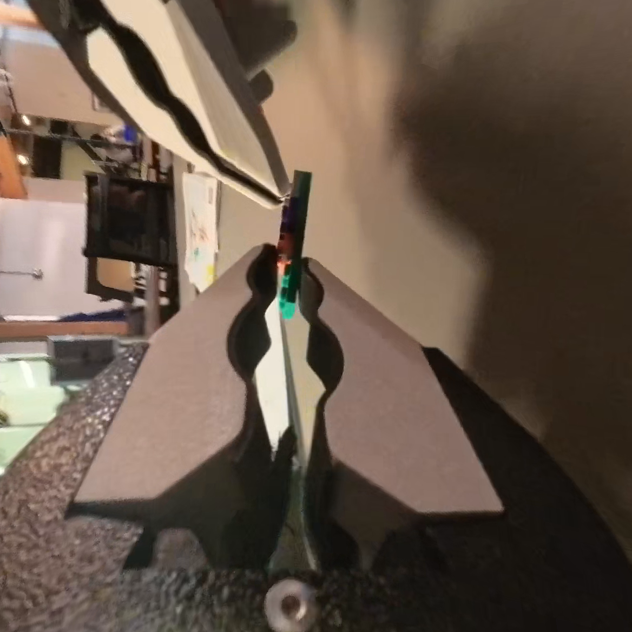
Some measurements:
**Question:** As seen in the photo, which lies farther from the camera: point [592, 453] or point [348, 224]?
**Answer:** Point [348, 224] sits farther back.

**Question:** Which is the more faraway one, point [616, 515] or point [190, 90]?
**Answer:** Looks like point [190, 90].

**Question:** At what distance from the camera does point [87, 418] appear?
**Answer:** It's 75 mm away.

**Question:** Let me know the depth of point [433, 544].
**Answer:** Roughly 63 mm.

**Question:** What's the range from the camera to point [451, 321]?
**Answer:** I'd estimate 128 mm.

